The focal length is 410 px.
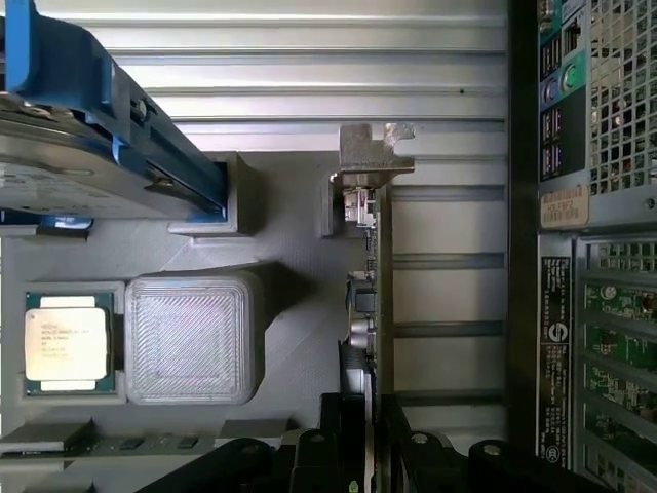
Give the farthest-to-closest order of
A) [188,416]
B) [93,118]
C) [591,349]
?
[188,416] → [591,349] → [93,118]

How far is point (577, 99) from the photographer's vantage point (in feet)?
0.59

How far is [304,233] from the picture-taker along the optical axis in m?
0.22

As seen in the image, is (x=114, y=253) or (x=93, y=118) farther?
(x=114, y=253)

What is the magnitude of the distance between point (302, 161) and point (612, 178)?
0.474 feet

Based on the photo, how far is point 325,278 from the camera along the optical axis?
0.22 metres

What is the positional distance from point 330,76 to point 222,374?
0.19 metres

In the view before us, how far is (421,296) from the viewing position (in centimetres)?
22.9

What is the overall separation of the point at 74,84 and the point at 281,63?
0.18 meters

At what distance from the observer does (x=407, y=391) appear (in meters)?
0.23

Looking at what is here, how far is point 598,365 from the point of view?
193mm

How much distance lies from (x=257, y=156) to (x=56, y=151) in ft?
0.45

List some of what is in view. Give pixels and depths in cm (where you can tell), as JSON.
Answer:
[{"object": "square silver chip", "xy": [67, 341], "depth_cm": 20.2}, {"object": "grey holder", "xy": [298, 266], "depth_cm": 22.3}, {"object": "case wall", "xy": [525, 247], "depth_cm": 21.4}, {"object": "silvery bracket", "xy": [372, 155]}, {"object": "gpu", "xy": [372, 298], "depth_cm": 13.3}, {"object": "grey block", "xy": [192, 337], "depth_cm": 8.2}]

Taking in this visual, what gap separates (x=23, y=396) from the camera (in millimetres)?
204

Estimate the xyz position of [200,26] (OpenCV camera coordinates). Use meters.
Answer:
(-0.072, -0.129, 0.229)

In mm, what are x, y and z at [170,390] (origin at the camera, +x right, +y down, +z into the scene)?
(-32, 29, 82)

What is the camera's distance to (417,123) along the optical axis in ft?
0.75

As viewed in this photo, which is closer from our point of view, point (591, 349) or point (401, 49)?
point (591, 349)
